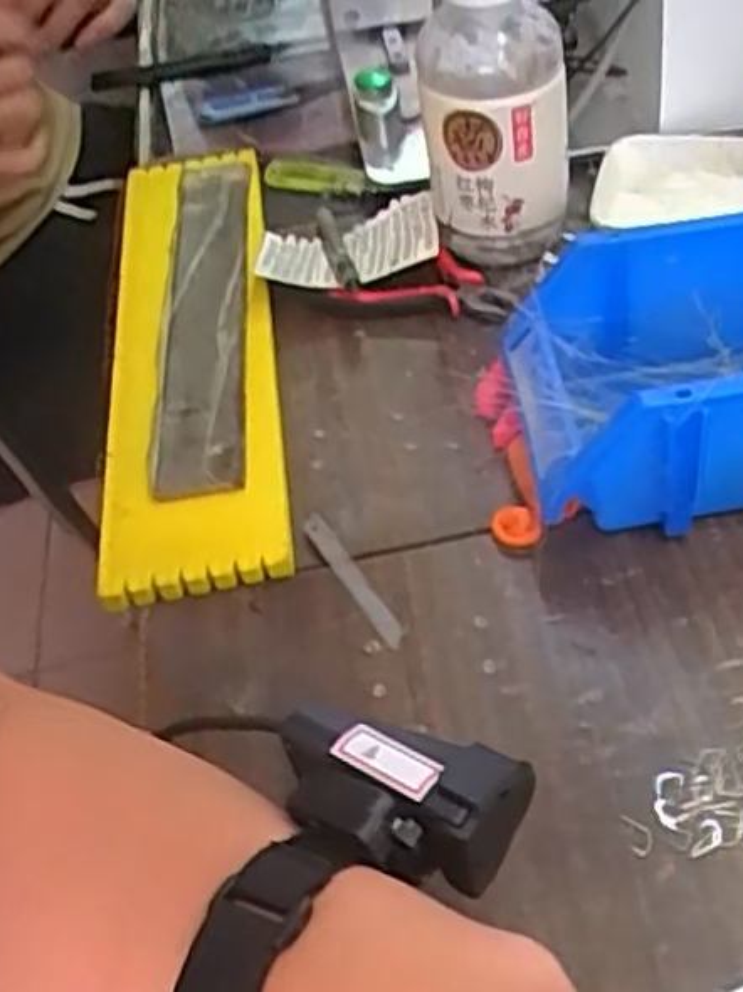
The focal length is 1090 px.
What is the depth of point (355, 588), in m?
0.46
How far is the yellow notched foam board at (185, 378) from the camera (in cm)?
57.7
